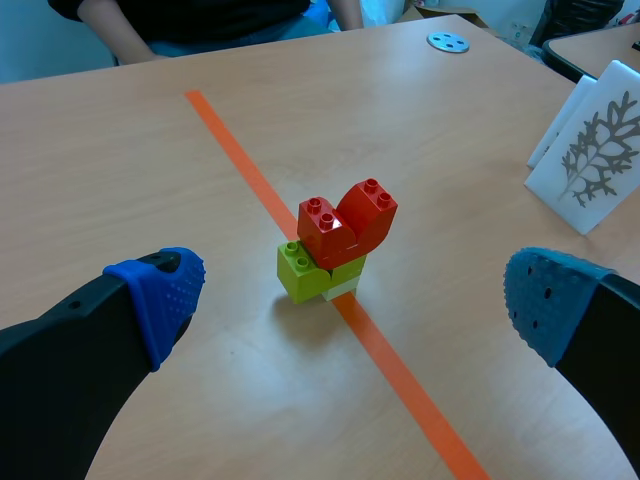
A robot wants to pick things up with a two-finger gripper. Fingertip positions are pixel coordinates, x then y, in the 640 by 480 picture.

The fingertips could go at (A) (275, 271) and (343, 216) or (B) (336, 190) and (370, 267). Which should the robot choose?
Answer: B

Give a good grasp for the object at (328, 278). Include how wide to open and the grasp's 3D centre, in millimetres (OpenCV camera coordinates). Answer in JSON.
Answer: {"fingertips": [[285, 207], [393, 254]], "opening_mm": 86, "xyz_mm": [11, -13, 285]}

